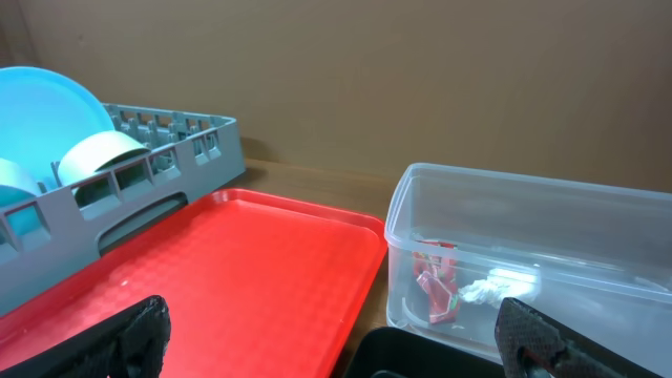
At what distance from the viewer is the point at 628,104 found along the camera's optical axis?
464mm

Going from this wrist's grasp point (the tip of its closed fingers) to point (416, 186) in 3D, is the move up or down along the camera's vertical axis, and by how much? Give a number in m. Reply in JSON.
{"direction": "up", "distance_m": 0.037}

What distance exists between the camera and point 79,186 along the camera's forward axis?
0.380m

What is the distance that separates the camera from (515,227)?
410 millimetres

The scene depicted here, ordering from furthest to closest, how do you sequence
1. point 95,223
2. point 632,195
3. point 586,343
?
point 95,223, point 632,195, point 586,343

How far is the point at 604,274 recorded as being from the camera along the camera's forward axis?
1.253ft

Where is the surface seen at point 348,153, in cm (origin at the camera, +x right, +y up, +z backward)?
(2.9, 6.4, -64.5)

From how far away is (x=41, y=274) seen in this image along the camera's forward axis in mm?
350

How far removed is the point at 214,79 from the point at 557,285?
0.656 meters

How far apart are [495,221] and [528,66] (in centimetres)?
24.2

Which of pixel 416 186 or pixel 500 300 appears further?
pixel 416 186

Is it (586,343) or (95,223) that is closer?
(586,343)

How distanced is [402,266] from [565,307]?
121mm

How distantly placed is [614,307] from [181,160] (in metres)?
0.524

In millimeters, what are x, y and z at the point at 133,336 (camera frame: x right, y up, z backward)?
(-46, -34, -78)

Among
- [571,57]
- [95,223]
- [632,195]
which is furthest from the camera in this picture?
[571,57]

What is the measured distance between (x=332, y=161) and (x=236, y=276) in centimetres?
33.5

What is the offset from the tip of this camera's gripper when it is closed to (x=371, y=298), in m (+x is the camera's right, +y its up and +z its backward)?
(0.040, -0.081, -0.262)

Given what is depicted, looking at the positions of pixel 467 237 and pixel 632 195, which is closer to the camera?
pixel 632 195

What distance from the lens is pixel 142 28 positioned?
2.263ft

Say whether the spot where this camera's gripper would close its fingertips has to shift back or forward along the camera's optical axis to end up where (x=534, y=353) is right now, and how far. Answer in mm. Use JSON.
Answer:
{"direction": "back", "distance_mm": 17}

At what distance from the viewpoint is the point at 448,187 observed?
0.410 m

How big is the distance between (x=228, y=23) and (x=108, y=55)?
331mm

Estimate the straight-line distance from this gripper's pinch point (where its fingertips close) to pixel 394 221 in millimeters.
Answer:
219

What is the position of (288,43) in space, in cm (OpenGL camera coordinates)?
(-7.8, 25.4, -59.7)

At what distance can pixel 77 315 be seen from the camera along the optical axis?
0.330 meters

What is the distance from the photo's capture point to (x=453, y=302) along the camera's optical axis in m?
0.281
